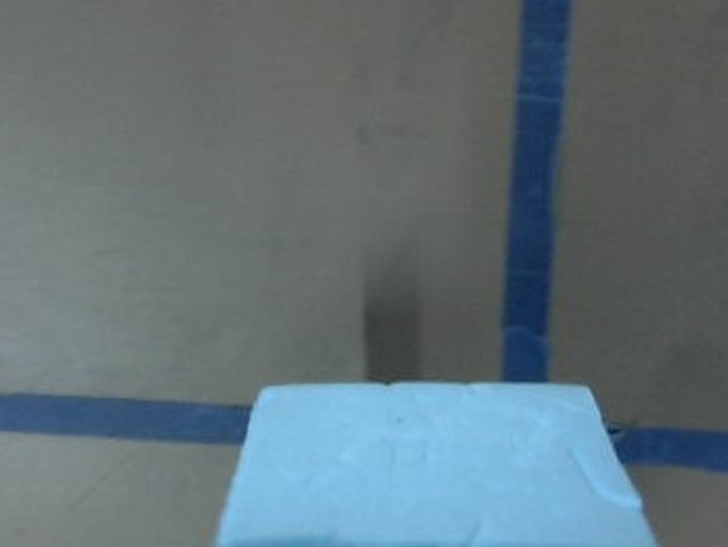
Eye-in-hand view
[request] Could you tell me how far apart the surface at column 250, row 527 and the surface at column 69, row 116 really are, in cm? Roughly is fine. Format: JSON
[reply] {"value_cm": 11}
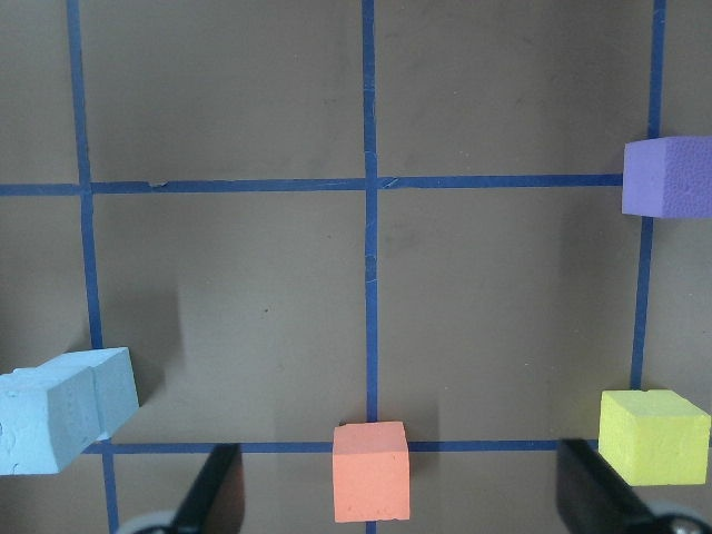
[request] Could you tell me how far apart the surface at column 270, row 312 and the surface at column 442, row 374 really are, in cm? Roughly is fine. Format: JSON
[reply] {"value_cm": 16}
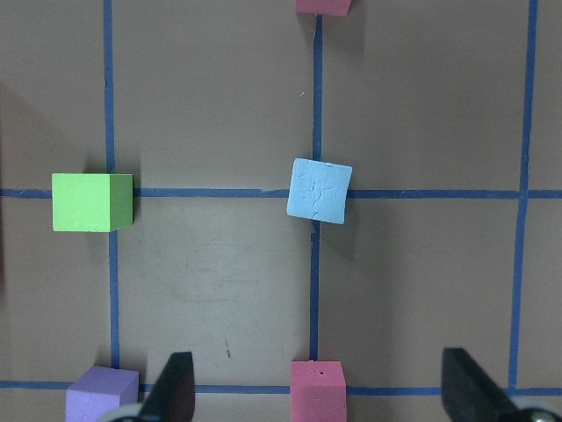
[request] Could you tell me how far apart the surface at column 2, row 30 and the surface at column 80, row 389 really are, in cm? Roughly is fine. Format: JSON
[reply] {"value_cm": 42}
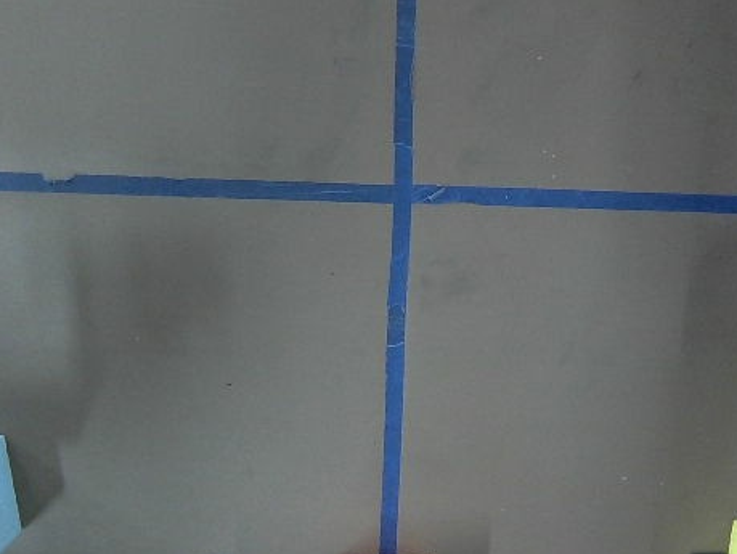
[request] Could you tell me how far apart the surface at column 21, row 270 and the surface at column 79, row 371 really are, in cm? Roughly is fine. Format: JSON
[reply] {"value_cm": 6}
